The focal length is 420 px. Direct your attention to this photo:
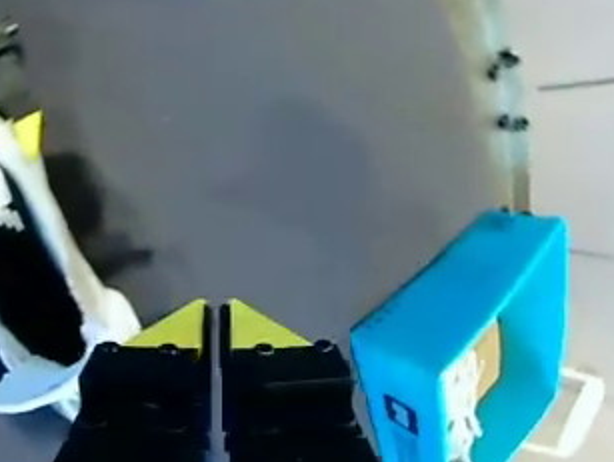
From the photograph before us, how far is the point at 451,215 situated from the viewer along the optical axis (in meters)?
0.564

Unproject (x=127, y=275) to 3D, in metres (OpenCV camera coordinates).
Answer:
(-0.149, 0.041, 0.334)

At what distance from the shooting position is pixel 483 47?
6.138 ft

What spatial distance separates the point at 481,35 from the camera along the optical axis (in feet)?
6.087

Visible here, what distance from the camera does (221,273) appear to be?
1.257 ft

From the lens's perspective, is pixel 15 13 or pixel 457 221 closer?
pixel 15 13

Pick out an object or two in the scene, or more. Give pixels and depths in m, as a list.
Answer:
- shoe [19, 265]: 0.250 m

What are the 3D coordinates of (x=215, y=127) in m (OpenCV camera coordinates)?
(-0.080, -0.091, 0.356)

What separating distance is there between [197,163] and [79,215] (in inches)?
4.38

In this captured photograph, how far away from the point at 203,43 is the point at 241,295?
0.778 ft

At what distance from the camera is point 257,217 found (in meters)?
0.394

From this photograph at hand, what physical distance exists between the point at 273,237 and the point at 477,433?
1.397ft

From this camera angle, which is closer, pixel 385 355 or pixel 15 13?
pixel 15 13

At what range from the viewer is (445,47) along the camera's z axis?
522 mm

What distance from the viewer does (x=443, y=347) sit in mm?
404

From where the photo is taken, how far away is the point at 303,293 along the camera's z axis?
439 millimetres

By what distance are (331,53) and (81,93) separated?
0.842ft

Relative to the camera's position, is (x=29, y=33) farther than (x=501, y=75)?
No
